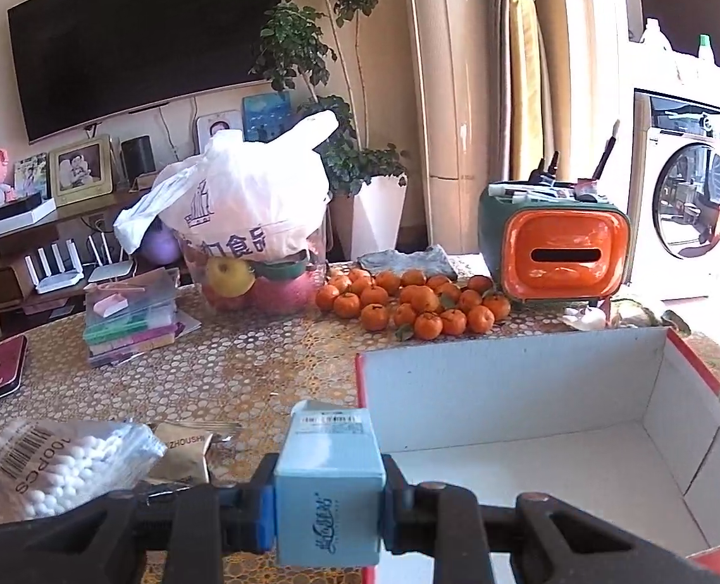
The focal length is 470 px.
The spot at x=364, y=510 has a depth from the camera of 10.9 centimetres.
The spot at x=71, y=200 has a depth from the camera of 180.1 centimetres.
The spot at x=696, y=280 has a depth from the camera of 162.2 centimetres.
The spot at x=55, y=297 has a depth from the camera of 171.1 centimetres.
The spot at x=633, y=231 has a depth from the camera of 152.8 centimetres.
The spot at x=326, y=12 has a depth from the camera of 156.7 centimetres.
